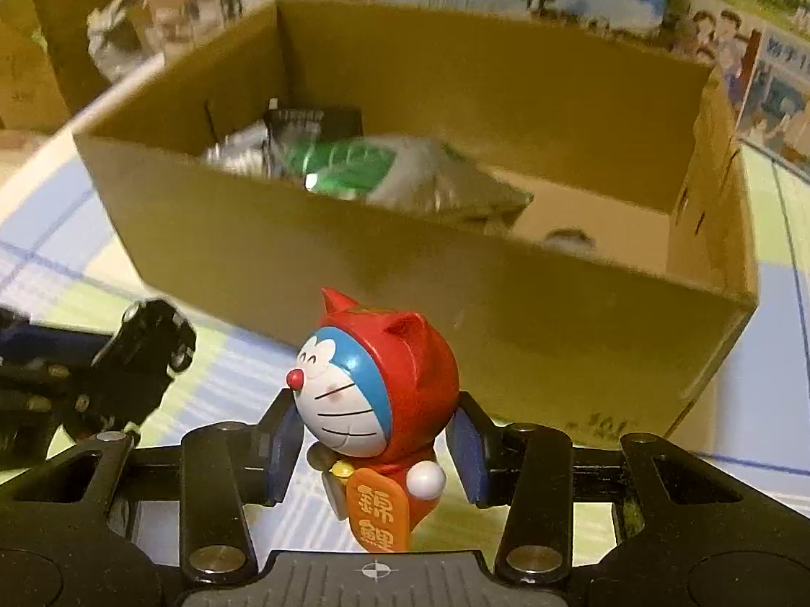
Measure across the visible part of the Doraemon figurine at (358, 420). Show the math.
Physical size ≈ 3.3 cm
Edges: (298, 411), (438, 433)
Size in the image = sqrt((438 - 298)^2 + (433 - 411)^2) = 142 px
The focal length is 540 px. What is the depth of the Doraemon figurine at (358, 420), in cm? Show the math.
Distance from the camera = focal length * physical size / size in the image = 540 * 3.3 / 142 = 12.5 cm
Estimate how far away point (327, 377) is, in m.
0.12
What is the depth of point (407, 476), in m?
0.12
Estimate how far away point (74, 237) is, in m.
0.40
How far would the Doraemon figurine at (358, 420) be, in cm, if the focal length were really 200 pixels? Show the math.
Distance from the camera = focal length * physical size / size in the image = 200 * 3.3 / 142 = 4.6 cm
